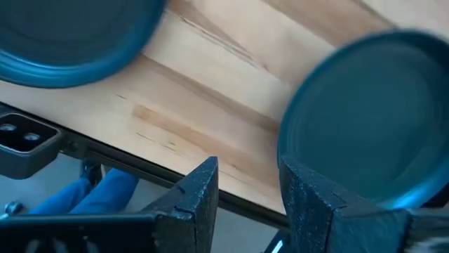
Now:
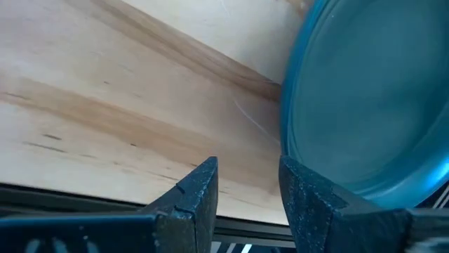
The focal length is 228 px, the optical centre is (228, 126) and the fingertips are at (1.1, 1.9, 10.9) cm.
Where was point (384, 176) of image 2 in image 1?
[374, 194]
